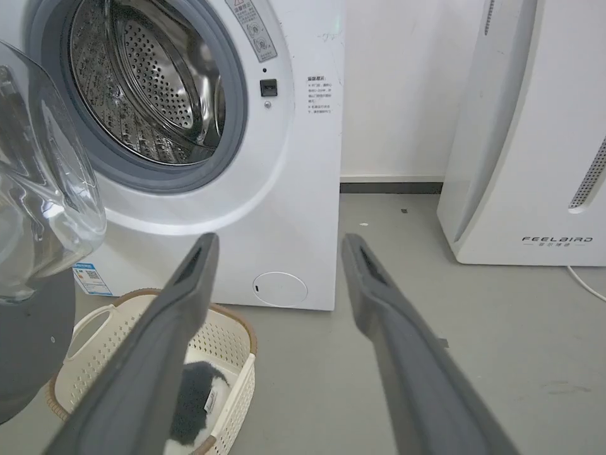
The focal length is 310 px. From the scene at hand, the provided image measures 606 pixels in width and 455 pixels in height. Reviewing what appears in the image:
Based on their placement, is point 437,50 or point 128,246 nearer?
point 128,246

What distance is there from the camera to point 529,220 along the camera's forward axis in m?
0.671

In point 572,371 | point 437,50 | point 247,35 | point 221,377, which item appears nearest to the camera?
point 247,35

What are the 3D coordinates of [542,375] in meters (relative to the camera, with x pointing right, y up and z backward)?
(0.422, -0.261, -0.577)

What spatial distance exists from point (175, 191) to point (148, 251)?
15.5 centimetres

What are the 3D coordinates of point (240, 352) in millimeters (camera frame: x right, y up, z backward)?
(-114, -225, -555)

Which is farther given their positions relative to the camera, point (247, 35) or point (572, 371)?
point (572, 371)

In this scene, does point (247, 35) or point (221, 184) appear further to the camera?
point (221, 184)

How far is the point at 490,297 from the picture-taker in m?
0.718

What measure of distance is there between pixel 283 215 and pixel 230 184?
101 millimetres

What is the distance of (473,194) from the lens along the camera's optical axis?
0.700 meters

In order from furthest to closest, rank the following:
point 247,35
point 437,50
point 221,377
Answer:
1. point 437,50
2. point 221,377
3. point 247,35

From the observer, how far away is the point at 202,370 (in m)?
0.467

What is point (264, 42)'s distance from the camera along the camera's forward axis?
14.73 inches

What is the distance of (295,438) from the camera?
0.505 meters

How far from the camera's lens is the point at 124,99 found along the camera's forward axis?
2.447ft

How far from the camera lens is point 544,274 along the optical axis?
2.485ft

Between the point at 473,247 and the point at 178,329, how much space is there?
78.9 centimetres

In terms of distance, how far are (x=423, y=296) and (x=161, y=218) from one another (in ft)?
1.923

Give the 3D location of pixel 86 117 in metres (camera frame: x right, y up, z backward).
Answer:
(-0.382, 0.194, -0.507)

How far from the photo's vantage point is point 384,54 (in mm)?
798

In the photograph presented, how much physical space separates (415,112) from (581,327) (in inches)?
24.30

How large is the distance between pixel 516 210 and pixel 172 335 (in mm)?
749
